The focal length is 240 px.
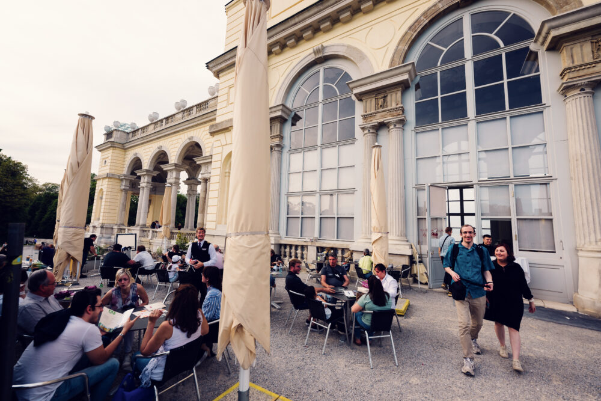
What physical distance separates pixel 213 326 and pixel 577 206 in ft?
26.9

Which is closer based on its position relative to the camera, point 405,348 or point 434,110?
point 405,348

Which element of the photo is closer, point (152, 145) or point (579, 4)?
point (579, 4)

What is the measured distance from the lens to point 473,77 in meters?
7.62

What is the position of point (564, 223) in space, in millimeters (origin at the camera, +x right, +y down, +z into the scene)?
(6462, 573, 5992)

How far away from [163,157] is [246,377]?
72.9 ft

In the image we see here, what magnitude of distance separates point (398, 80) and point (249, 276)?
8.53m

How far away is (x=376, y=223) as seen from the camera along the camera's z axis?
256 inches

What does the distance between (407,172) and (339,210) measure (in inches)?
107

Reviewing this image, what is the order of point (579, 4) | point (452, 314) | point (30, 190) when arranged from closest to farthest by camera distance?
point (452, 314)
point (579, 4)
point (30, 190)

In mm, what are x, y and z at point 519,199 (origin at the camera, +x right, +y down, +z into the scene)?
(5974, -16, 6680)

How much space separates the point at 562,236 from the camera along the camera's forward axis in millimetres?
5984

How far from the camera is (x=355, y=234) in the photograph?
28.7 ft

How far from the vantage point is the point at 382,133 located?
870 centimetres

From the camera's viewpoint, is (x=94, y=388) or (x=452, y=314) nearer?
(x=94, y=388)

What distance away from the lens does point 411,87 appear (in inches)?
334

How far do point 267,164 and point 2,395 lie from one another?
2.15 m

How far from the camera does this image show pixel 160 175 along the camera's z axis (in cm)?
2616

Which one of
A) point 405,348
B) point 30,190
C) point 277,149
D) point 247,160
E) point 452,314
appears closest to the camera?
point 247,160

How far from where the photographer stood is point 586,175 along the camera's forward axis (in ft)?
18.5

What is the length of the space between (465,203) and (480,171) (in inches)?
40.0

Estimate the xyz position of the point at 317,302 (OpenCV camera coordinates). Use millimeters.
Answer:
(254, 1568, 3760)

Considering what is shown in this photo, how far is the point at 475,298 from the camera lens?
3422 millimetres
